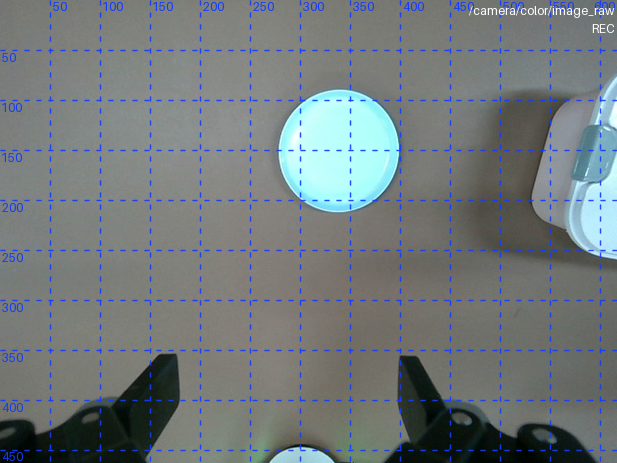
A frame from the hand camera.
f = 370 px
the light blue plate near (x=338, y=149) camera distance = 23.2 inches
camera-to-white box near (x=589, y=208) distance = 17.7 inches
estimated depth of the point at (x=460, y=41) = 21.9 inches
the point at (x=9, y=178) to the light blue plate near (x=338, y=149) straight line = 21.6 inches
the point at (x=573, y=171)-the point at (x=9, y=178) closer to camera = the point at (x=573, y=171)
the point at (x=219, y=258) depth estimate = 25.1 inches
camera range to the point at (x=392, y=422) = 27.4 inches
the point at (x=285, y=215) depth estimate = 24.4 inches
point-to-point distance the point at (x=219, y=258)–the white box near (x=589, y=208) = 21.0 inches
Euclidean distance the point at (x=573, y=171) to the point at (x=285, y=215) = 15.8 inches
